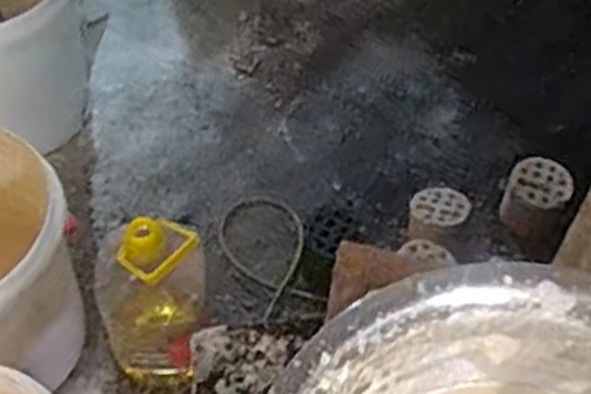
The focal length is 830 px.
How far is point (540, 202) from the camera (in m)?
1.38
